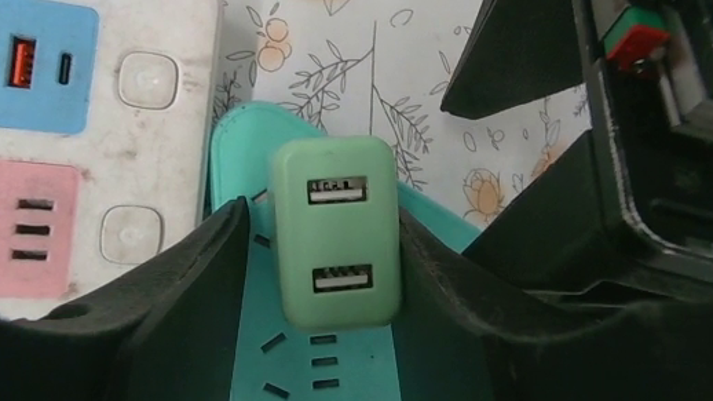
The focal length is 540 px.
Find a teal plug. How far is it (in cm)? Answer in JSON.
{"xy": [335, 183], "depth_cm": 11.1}
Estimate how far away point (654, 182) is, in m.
0.069
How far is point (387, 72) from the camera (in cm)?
20.4
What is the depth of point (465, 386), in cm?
6.4
